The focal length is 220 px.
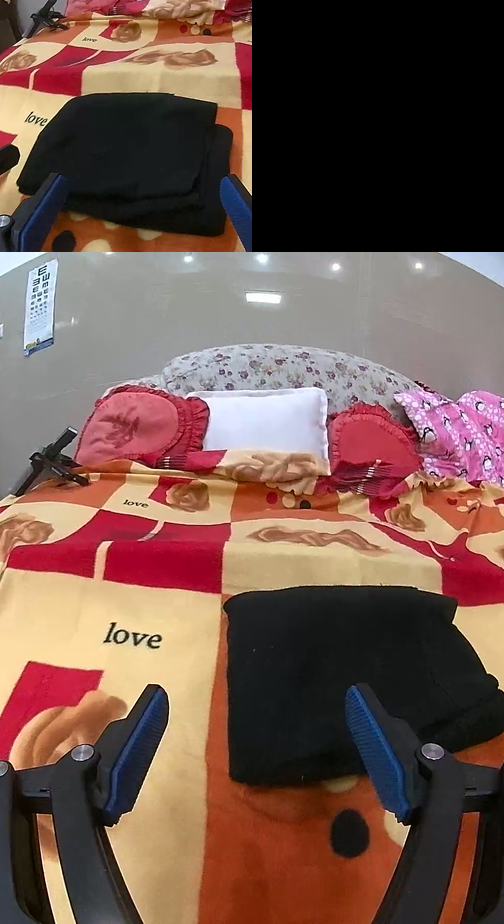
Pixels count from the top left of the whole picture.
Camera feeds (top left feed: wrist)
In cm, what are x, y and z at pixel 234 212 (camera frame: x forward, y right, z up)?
(9.1, 5.2, -4.3)

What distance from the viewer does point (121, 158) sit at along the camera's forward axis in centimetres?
20.8

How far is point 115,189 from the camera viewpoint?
7.04 inches

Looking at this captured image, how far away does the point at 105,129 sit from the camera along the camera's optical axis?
23.4cm

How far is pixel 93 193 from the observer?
18.5cm

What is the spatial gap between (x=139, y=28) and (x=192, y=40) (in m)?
0.250

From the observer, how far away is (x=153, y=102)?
22.9 centimetres

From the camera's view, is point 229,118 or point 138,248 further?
point 229,118

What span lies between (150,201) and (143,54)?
37.5 centimetres

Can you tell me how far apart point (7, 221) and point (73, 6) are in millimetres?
992

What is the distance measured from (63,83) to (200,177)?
28.4cm

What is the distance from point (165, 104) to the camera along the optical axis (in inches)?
8.77

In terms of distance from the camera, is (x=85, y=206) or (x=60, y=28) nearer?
(x=85, y=206)

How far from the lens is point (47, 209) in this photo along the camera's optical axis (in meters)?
0.090

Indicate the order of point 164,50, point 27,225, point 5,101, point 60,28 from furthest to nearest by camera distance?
point 60,28 > point 164,50 > point 5,101 > point 27,225

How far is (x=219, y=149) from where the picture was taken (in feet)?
0.650

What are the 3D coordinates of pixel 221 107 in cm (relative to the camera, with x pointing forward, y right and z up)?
(26.3, 12.4, 2.3)

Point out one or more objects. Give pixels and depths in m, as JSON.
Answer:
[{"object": "pants", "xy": [134, 156], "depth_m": 0.205}]
